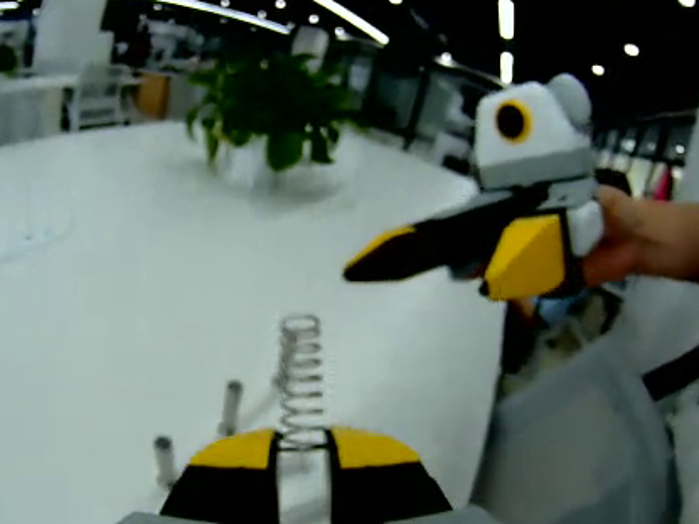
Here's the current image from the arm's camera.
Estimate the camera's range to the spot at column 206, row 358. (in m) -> 0.308 m
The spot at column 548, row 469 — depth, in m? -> 0.251 m
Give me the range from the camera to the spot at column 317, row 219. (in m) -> 0.673 m
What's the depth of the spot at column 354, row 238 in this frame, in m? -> 0.650 m
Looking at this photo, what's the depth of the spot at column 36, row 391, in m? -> 0.195 m
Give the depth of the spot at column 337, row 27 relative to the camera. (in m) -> 4.948 m
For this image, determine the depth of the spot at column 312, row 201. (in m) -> 0.752 m
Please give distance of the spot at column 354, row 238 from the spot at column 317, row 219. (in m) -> 0.082 m
